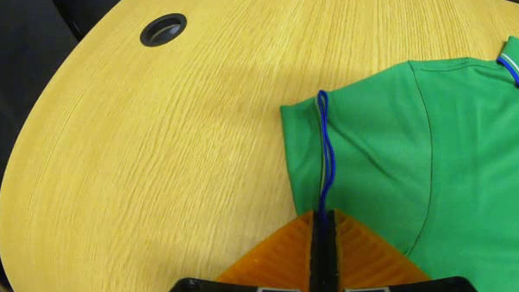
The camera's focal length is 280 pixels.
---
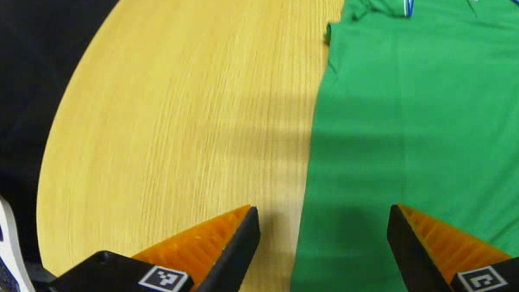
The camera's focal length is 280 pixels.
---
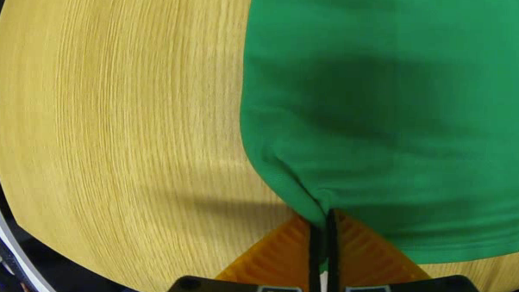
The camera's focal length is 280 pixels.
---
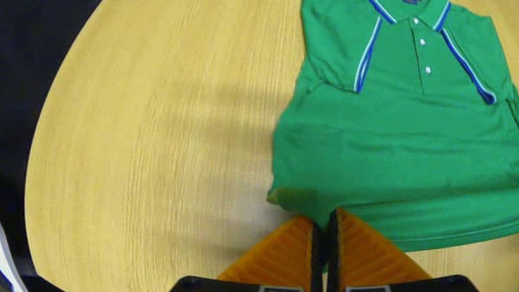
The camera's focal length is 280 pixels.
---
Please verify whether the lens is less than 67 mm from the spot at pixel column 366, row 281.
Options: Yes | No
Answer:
No
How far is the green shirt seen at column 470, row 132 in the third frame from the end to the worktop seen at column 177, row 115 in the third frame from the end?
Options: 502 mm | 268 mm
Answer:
268 mm
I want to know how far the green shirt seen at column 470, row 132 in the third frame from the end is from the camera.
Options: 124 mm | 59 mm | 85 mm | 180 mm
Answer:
180 mm
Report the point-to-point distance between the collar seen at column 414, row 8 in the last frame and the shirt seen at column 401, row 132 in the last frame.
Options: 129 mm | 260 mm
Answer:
260 mm
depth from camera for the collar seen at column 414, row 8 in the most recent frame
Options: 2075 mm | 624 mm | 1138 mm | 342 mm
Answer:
342 mm
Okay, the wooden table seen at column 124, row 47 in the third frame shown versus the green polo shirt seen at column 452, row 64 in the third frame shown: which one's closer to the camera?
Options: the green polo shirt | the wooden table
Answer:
the green polo shirt
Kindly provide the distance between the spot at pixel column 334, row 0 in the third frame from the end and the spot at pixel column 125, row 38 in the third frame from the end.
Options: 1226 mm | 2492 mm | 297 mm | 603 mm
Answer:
297 mm
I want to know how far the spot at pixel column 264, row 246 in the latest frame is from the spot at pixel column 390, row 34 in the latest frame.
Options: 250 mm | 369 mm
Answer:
369 mm
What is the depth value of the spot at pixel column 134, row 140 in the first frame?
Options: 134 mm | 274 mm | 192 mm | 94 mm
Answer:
192 mm
